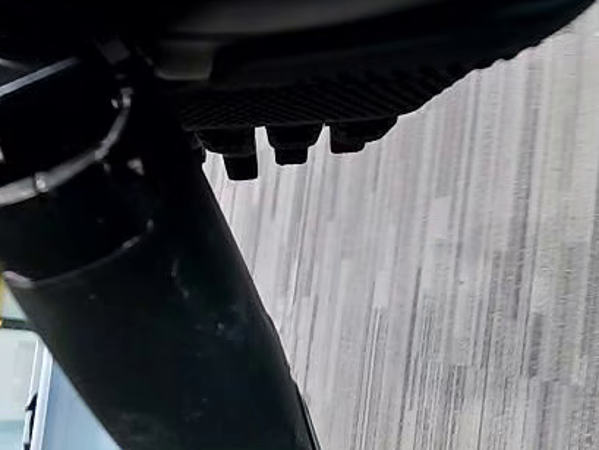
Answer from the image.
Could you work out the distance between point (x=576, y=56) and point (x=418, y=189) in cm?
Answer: 30.4 centimeters
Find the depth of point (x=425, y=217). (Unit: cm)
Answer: 88.4 centimeters
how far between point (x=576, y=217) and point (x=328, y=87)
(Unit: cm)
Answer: 70.8 centimeters
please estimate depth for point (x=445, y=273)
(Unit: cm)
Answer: 81.3 centimeters
